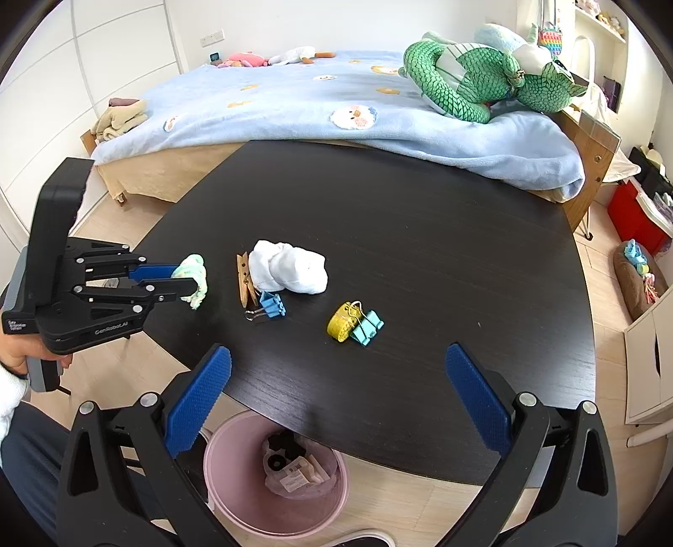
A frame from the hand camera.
is the point at (208,457) further away than 58 centimetres from cam

No

Say which is more distant from the camera: the point at (265,319) or the point at (421,373).

The point at (265,319)

Estimate the distance from the camera to the point at (339,355). Use centimetres.

19.3 centimetres

